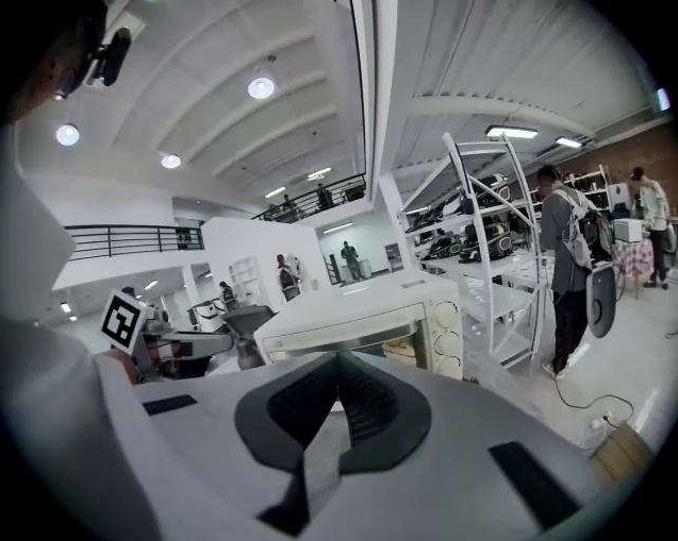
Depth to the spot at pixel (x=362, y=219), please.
553.5 centimeters

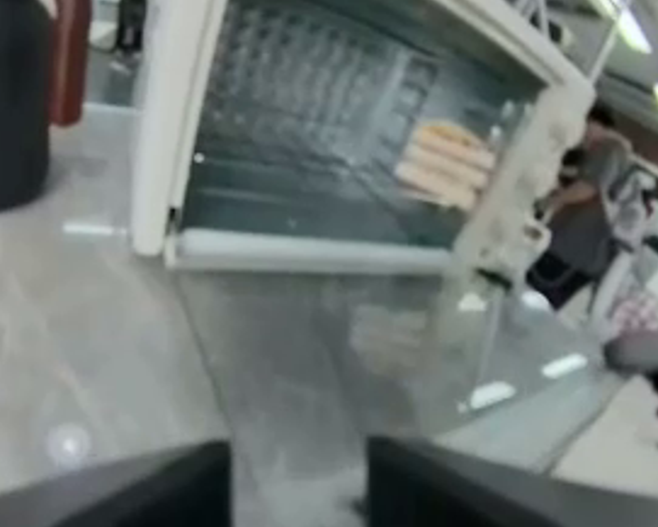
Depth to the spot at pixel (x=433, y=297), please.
38.7 centimeters

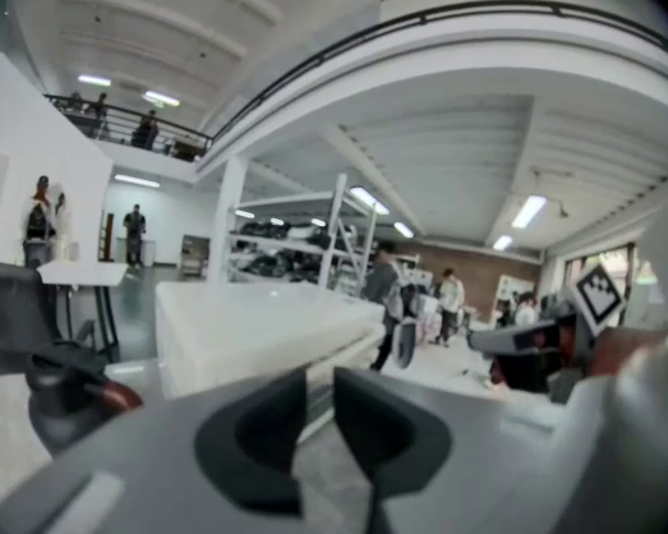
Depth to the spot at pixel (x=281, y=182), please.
362.4 centimeters

